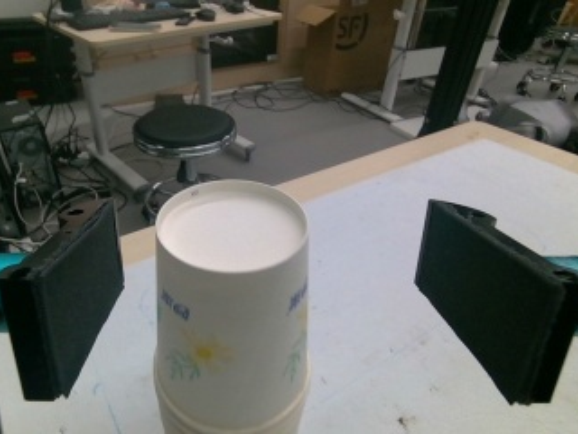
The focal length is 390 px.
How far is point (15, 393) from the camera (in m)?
0.28
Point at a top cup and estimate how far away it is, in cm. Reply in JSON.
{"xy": [232, 272], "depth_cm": 11.9}
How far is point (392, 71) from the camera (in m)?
2.16
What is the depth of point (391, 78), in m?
2.19
